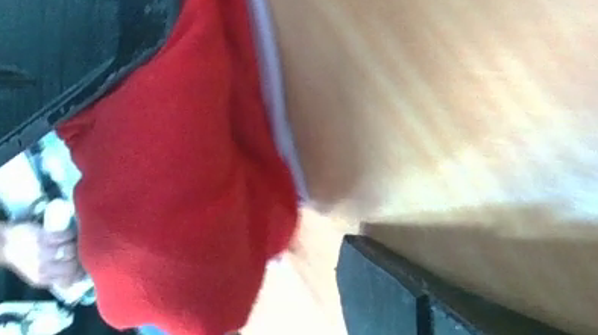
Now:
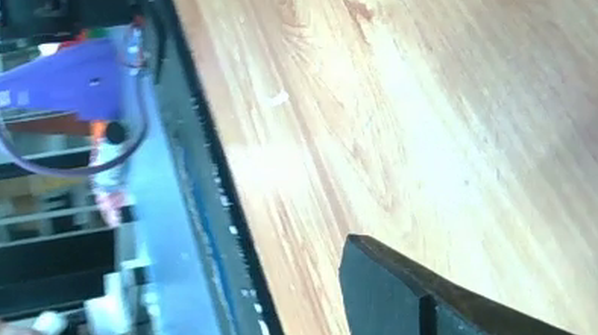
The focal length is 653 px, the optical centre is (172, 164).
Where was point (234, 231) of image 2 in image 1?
hidden
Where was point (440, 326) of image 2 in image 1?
on the gripper
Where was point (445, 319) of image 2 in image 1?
on the gripper
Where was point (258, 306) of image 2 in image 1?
hidden
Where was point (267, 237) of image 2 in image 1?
hidden
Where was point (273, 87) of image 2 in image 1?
out of view
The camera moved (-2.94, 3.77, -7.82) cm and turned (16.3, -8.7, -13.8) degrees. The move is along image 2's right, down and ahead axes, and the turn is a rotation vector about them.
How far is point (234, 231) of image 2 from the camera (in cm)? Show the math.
Same point in image 1: hidden, so can't triangulate
Estimated depth ≈ 45.6 cm
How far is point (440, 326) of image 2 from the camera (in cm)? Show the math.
Same point in image 1: it moves with the camera, so can't triangulate
Estimated depth ≈ 9.1 cm
